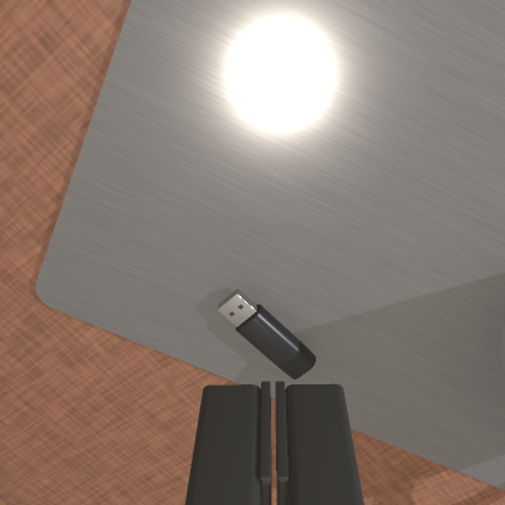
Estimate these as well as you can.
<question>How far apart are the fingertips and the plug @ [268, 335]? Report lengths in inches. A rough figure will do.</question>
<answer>Looks like 4 in.</answer>
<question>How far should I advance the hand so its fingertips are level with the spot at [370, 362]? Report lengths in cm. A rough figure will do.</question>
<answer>Something like 9 cm.</answer>
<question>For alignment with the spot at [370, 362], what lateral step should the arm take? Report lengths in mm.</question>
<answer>45 mm right.</answer>
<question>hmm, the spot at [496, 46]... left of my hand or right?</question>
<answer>It's right for the spot at [496, 46].</answer>
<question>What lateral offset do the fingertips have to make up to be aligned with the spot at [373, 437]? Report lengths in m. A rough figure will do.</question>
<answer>Best guess: 0.05 m right.</answer>
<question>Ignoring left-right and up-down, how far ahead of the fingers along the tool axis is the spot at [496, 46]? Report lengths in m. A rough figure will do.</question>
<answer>It's 0.10 m.</answer>
